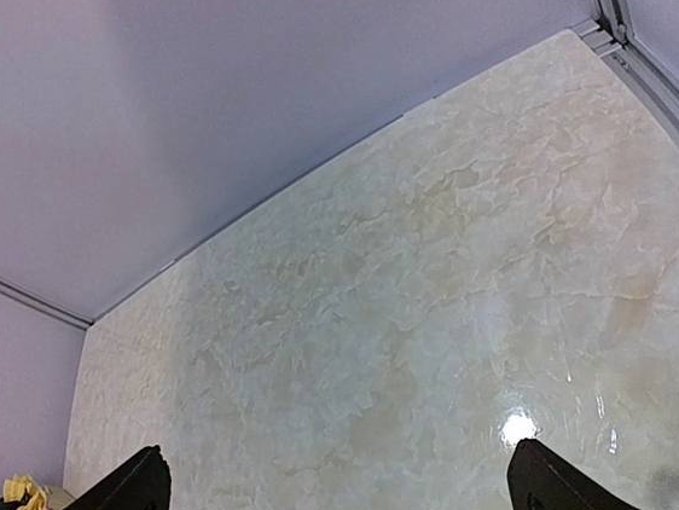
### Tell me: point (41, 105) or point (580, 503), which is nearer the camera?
point (580, 503)

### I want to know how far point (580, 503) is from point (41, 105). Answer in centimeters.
61.0

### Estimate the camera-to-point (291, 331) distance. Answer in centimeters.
42.2

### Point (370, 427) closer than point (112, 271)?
Yep

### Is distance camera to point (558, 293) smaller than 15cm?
Nope

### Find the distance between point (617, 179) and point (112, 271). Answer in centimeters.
80.7

